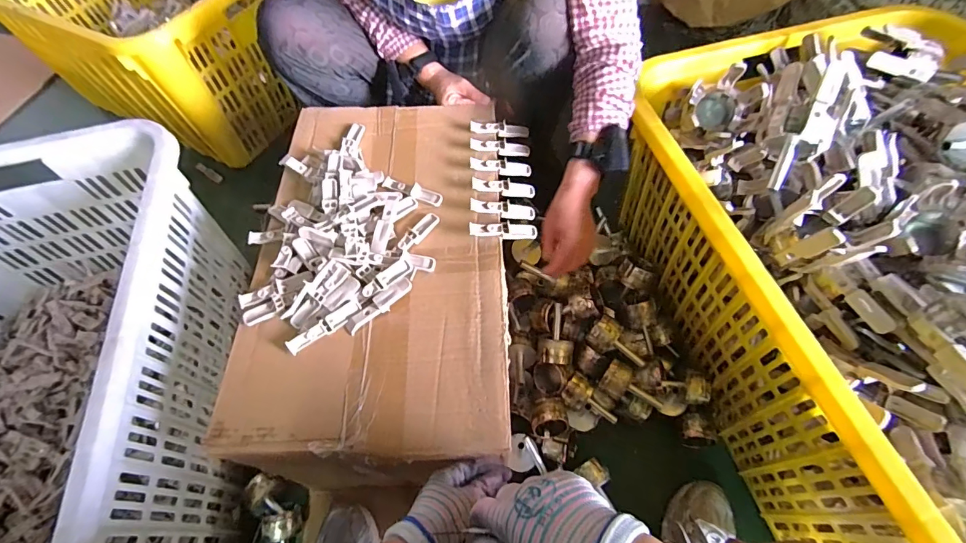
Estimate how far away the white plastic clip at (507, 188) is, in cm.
69.4
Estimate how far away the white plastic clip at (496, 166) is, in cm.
71.5
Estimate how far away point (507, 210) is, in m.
0.665
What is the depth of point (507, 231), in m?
0.642
